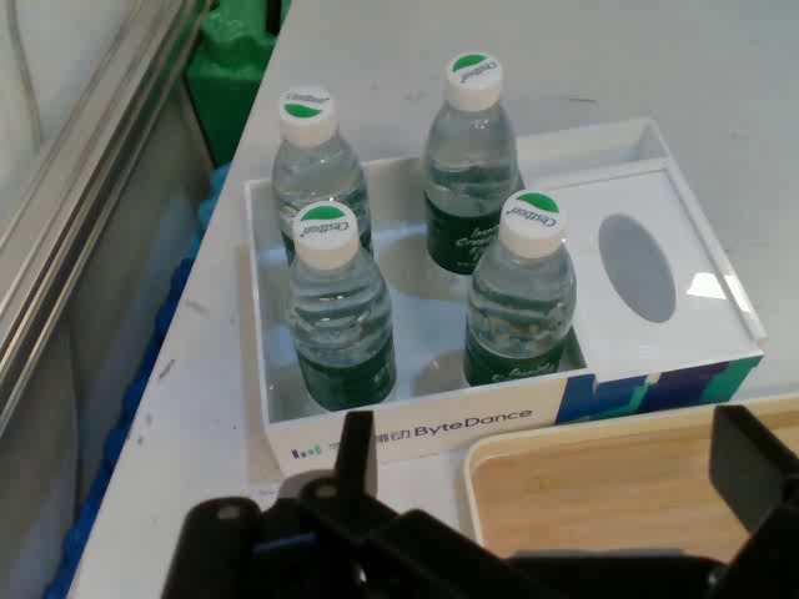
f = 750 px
- Tell me the width of the white-and-green cap at (326, 225) in the real world. (Unit: centimeters)
= 3.1
